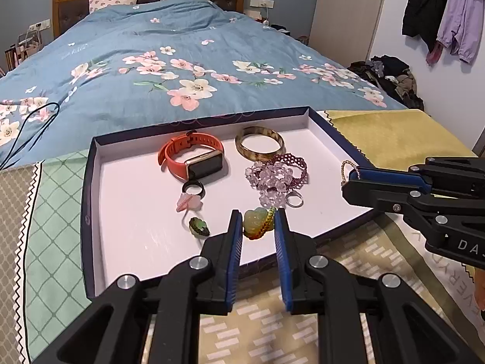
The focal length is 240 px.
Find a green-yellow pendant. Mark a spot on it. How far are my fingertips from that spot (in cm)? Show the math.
Where the fingertips would meet: at (256, 218), depth ~ 13.1 cm
Green-yellow pendant: at (257, 223), depth ~ 12.3 cm
Ahead = object depth - fingertip depth = 12.3 - 13.1 = -0.8 cm
Right of the fingertips ~ 0.0 cm
Down from the fingertips ~ 0.1 cm
Total distance = sqrt(ahead**2 + right**2 + down**2) = sqrt((-0.8)**2 + 0.0**2 + 0.1**2) = 0.8 cm
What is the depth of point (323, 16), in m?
2.229
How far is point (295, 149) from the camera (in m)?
0.314
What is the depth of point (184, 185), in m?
0.235
